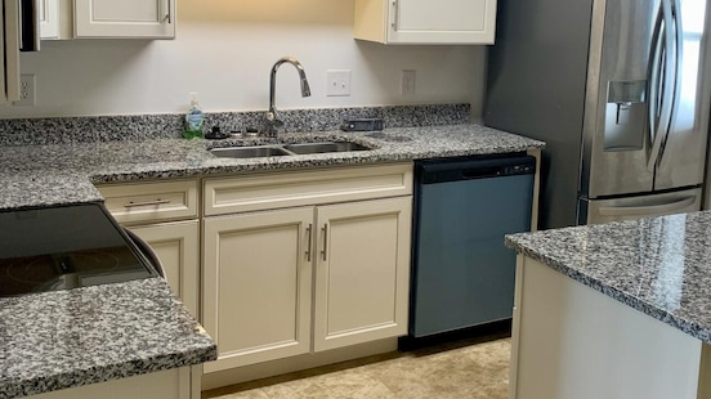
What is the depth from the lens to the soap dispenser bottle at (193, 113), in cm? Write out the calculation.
Opposite edges: (194, 93), (193, 138)
Physical size across the view ≈ 18.9 cm
Size in the image = sqrt((194 - 193)^2 + (138 - 93)^2) = 45 px
Focal length ≈ 820 px
Depth = focal length * physical size / size in the image = 820 * 18.9 / 45 = 344.4 cm
